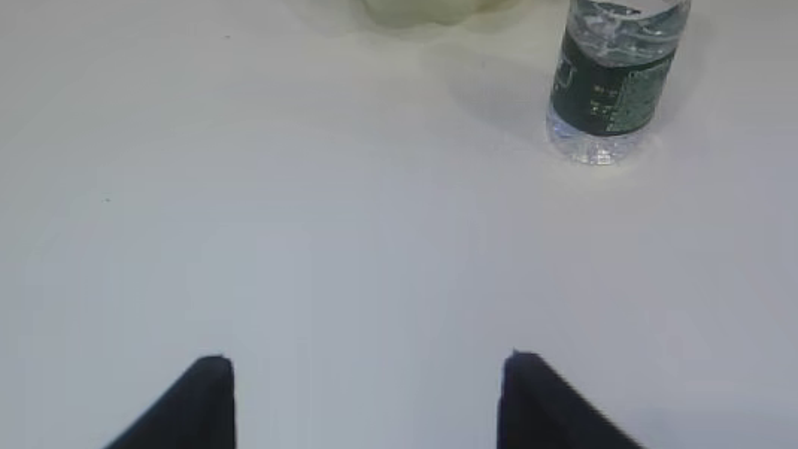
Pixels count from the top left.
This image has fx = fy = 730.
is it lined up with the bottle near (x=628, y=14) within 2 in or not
Nope
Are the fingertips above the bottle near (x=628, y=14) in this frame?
Nope
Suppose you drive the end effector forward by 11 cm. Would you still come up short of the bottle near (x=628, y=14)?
Yep
